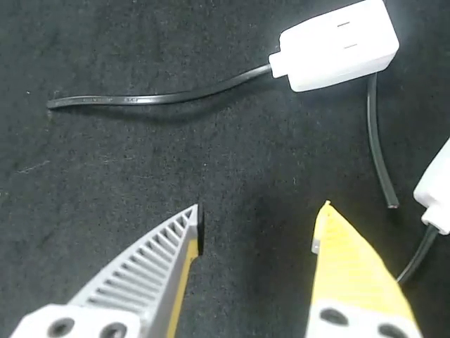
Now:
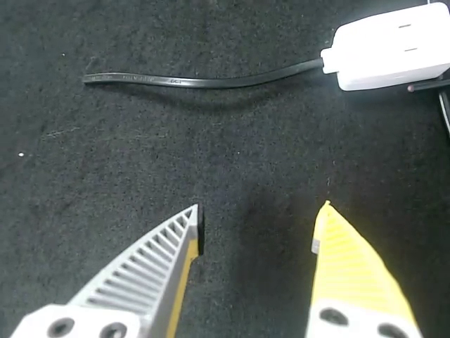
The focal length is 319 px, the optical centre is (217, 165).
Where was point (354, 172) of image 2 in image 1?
[317, 169]
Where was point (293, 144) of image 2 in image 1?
[256, 149]
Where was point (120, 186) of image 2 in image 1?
[95, 212]
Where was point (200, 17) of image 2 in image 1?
[154, 39]
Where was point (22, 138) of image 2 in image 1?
out of view
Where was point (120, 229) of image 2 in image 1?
[99, 254]
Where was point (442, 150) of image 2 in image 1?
[400, 135]
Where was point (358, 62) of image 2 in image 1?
[304, 63]
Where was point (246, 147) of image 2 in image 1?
[211, 158]
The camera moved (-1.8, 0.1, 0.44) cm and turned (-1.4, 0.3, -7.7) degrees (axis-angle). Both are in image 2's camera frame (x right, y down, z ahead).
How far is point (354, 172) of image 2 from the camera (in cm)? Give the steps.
Match in image 1: (317, 169)
Lens distortion: small
Without the rotation = (317, 169) rotated by (1.4, -0.3, 7.7) degrees = (314, 174)
Shift in x = 314 - 354 = -40 px
Pixels from centre = 314 - 217 = 97 px
Depth = (focal length * move right - pixels from centre * move ahead) / shift = (319 * (-1.8) - 97 * 0.44) / (-40) = (-574.2 - 42.68) / (-40) = -616.88 / (-40) = 15.4 cm
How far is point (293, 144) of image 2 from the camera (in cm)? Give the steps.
Match in image 1: (256, 149)
Lens distortion: small
Without the rotation = (256, 149) rotated by (1.4, -0.3, 7.7) degrees = (257, 146)
Shift in x = 257 - 293 = -36 px
Pixels from centre = 257 - 217 = 40 px
Depth = (focal length * move right - pixels from centre * move ahead) / shift = (319 * (-1.8) - 40 * 0.44) / (-36) = (-574.2 - 17.6) / (-36) = -591.8 / (-36) = 16.4 cm
